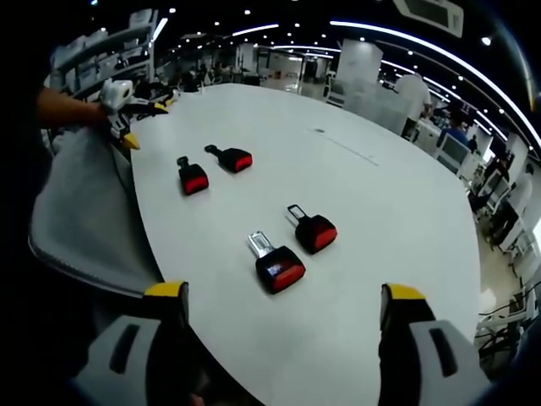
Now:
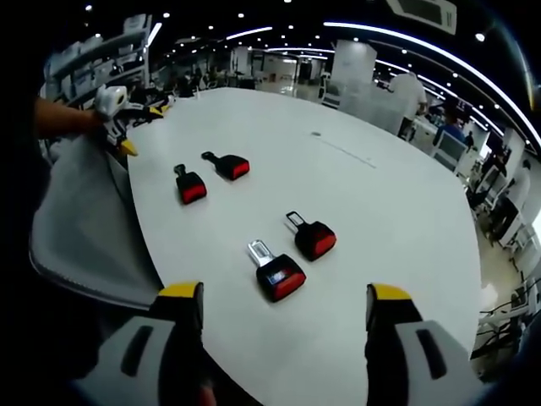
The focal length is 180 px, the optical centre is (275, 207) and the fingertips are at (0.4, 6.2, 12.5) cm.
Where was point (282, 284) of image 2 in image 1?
[281, 276]
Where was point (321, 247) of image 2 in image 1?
[322, 240]
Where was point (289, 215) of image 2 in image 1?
[290, 208]
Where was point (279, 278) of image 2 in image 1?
[278, 270]
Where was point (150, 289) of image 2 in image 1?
[150, 280]
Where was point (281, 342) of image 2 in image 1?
[279, 337]
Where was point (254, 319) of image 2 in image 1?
[253, 312]
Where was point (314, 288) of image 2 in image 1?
[315, 281]
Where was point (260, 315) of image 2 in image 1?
[259, 308]
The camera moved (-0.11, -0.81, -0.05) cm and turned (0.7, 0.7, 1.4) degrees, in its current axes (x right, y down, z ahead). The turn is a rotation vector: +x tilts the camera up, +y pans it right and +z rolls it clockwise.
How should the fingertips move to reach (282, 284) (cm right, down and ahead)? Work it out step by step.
Same point in image 1: (281, 276)
Lens distortion: small
With the camera's turn undone = (281, 276) rotated by (-0.7, -0.7, -1.4) degrees = (281, 278)
Disparity in y = 278 − 284 = -6 px, too small to triangulate
Estimated depth ≈ 19.2 cm
Right of the camera ≈ 0.8 cm
Down from the camera ≈ 8.8 cm
Offset = (right, down, depth) − fingertips = (0.8, 8.8, 19.2) − (0.4, 6.2, 12.5) = (0.4, 2.6, 6.7) cm
Between the fingers? no
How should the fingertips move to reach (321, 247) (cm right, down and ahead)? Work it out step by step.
Same point in image 1: (322, 240)
Lens distortion: small
With the camera's turn undone = (322, 240) rotated by (-0.7, -0.7, -1.4) degrees = (321, 241)
Disparity in y = 241 − 247 = -6 px, too small to triangulate
Estimated depth ≈ 23.8 cm
Right of the camera ≈ 6.3 cm
Down from the camera ≈ 5.5 cm
Offset = (right, down, depth) − fingertips = (6.3, 5.5, 23.8) − (0.4, 6.2, 12.5) = (5.9, -0.7, 11.3) cm
Between the fingers? no
